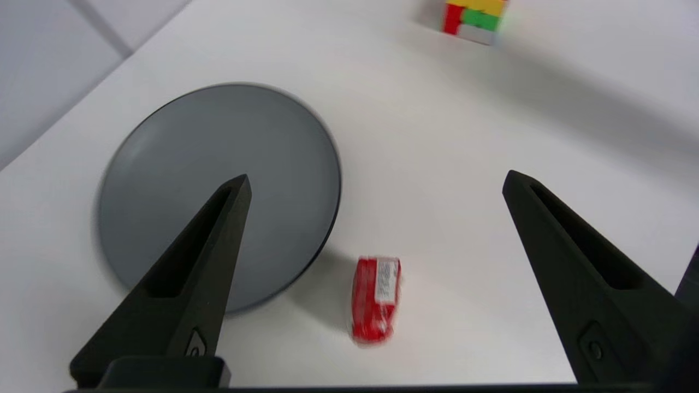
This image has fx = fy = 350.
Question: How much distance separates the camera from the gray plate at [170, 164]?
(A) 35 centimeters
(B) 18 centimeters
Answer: (A)

